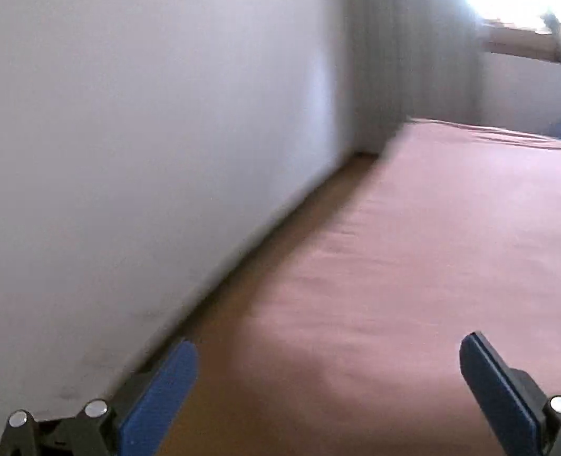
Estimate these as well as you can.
**Question:** Point to a pink sheet, then give the depth in cm. If it isn't there, say 'none'.
**Answer:** 513,274, 49.6 cm

**Question:** Work out which of the point at 514,170 and the point at 314,215 is closer to the camera.
**Answer:** The point at 514,170.

**Question:** So how far away from us is the plain white wall at 118,116 in this picture (cm)? If it isn't there, say 'none'.
**Answer:** About 79.0 cm.

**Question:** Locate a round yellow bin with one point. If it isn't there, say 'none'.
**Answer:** none

